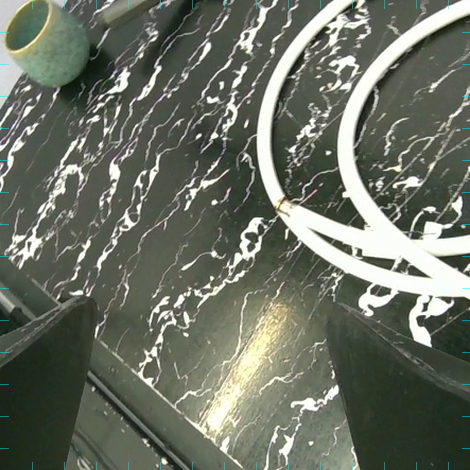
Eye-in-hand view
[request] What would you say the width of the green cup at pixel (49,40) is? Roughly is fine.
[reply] ~13 centimetres.
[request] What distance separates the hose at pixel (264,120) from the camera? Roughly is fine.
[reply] ~43 centimetres.
